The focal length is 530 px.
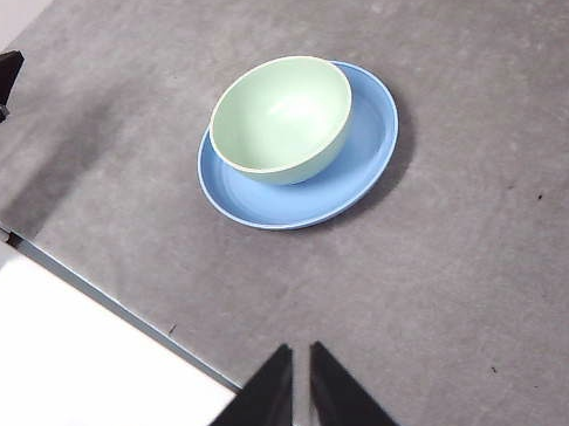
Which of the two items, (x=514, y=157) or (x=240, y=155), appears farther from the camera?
(x=240, y=155)

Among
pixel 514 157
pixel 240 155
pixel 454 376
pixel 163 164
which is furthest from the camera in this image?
pixel 163 164

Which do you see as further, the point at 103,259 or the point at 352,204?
the point at 103,259

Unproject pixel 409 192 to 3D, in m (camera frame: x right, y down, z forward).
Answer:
(0.110, -0.018, 0.462)

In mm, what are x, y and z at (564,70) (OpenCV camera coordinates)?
(253, -128, 479)

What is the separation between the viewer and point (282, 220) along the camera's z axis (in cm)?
47.7

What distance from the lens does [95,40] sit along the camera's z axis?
0.73m

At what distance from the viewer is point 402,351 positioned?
0.39 m

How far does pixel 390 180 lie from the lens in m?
0.47

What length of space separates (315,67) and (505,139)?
184 millimetres

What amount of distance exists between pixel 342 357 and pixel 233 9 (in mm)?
470

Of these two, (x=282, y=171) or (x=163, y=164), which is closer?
(x=282, y=171)

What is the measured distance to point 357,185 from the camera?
0.47m

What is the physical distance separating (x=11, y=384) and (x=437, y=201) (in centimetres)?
41.6

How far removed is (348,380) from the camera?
0.10m

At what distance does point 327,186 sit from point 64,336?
281mm

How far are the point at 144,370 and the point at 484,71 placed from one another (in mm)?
414

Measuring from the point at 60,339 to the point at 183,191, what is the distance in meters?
0.18

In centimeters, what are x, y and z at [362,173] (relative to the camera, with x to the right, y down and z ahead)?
(7.1, -3.6, 48.1)

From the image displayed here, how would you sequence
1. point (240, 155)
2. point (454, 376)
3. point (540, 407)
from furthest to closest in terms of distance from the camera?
point (240, 155)
point (454, 376)
point (540, 407)

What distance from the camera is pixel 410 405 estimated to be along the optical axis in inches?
14.64

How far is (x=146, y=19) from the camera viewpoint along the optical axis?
2.373ft

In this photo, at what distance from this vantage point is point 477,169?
1.489ft
